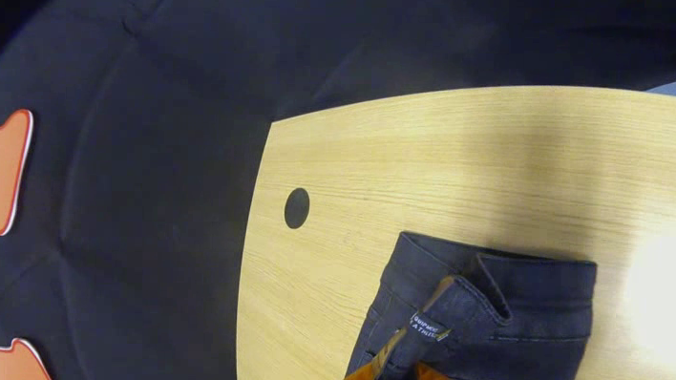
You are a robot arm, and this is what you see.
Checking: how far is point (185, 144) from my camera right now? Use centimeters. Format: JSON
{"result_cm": 42.0}
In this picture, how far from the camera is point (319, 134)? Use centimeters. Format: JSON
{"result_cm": 41.1}
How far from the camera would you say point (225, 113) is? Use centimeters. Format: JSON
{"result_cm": 45.9}
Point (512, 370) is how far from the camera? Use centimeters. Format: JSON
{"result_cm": 14.0}
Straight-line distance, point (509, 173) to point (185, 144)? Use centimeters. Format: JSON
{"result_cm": 42.3}
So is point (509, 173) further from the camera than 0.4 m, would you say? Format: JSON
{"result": false}
